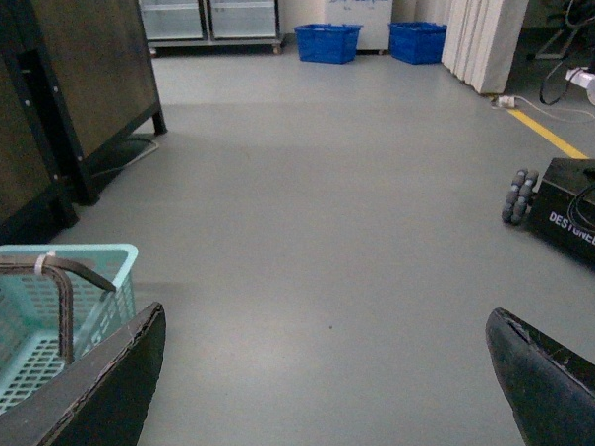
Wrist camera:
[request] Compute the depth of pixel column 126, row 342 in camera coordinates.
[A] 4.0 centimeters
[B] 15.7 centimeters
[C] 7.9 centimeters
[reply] C
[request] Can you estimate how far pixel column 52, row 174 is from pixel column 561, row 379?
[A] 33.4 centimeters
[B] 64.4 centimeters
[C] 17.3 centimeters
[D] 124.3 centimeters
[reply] D
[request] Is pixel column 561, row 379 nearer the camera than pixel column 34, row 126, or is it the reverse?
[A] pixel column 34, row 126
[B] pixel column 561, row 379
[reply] B
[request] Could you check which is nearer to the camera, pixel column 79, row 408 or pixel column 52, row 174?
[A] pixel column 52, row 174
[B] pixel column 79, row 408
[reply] B
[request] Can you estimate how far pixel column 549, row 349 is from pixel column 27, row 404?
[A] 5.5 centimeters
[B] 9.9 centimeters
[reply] B
